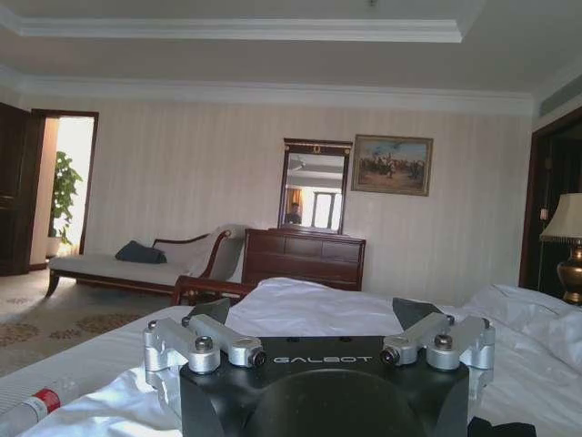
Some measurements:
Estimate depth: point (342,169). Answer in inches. 143.2 in, roughly.
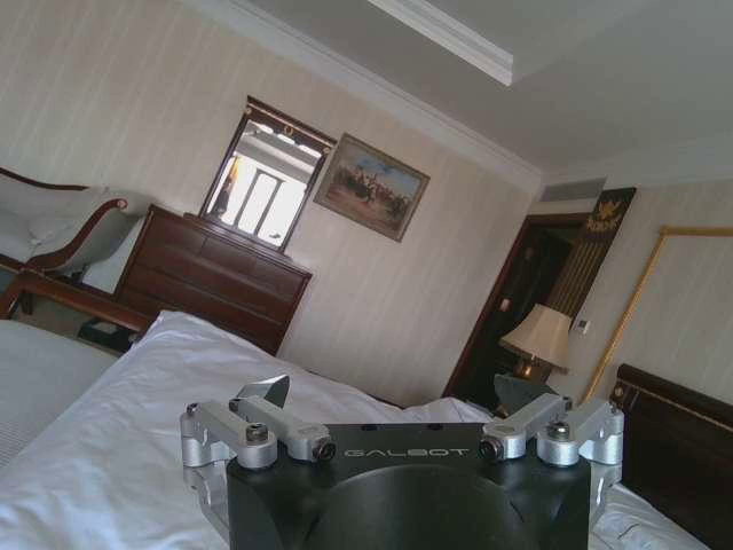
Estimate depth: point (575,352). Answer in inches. 103.4 in, roughly.
